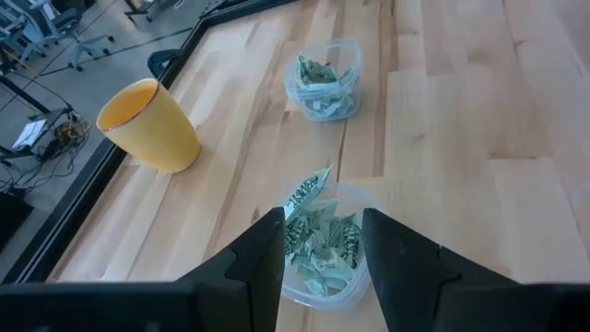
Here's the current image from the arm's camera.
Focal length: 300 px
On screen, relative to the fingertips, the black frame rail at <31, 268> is lower.
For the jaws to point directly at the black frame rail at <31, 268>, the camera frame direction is down.
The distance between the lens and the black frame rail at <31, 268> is 362 mm.
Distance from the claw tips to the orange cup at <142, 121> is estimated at 287 mm.
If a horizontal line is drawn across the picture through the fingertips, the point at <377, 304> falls below it.
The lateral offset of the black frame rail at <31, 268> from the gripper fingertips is 336 mm left.
